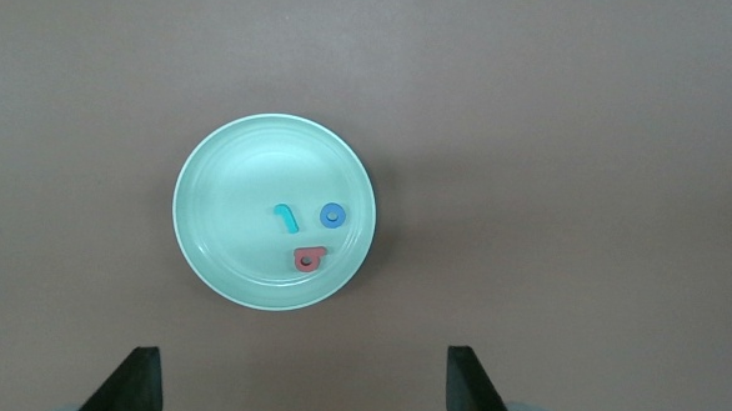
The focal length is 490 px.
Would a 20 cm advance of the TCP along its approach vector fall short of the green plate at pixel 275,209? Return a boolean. true
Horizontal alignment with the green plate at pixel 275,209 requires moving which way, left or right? Left, as far as I can tell.
